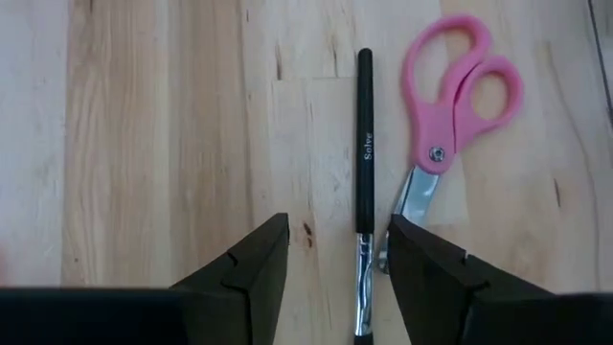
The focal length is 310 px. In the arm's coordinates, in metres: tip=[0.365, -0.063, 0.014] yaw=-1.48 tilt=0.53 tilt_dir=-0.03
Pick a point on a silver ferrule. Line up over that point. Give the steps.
Silver ferrule: pixel (365, 239)
Spot straight below the gripper: (327, 226)
Gap right in the image ≈ 0.016 m
Gap up in the image ≈ -0.005 m
Image right, in the arm's axes = (cos(yaw), sin(yaw)) = (cos(-1.48), sin(-1.48)) = (0.091, -0.996)
Image up, in the arm's axes = (-sin(yaw), cos(yaw)) = (0.996, 0.091)
Move = gap right × image right + gap up × image up = 0.016 × (0.091, -0.996) + (-0.005) × (0.996, 0.091) = (-0.004, -0.016) m
Target = tip + move = (0.365, -0.063) + (-0.004, -0.016) = (0.361, -0.079) m
Length of the move = √((-0.004)² + (-0.016)²) = 0.016 m
Lined up already (within 0.02 m)? 0.016 < 0.02, so yes
